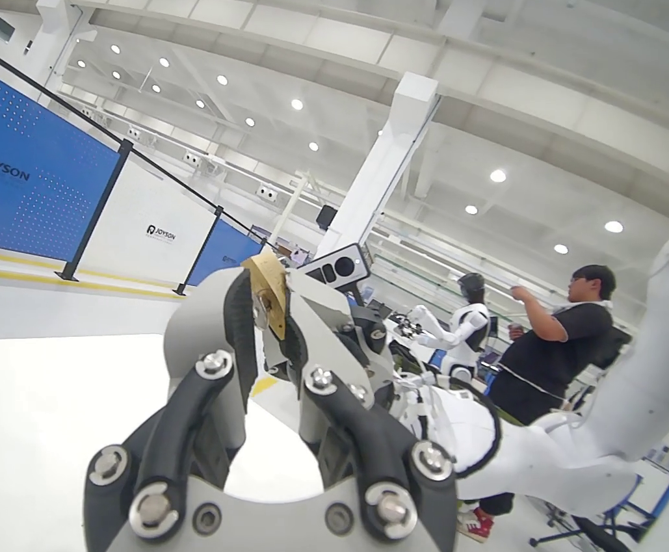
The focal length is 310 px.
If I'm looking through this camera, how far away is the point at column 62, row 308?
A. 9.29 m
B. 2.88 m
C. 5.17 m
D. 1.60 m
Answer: D
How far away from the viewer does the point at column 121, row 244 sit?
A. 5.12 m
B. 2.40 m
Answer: B
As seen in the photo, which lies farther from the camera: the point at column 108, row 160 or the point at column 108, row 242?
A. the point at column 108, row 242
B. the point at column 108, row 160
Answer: A
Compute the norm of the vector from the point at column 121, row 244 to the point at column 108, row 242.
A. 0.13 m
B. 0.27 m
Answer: A
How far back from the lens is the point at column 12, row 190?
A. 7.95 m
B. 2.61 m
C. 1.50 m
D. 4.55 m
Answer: C
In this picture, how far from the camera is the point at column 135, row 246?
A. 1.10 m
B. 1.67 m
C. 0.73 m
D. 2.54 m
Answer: D
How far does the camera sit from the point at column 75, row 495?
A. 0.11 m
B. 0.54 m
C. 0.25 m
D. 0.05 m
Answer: C
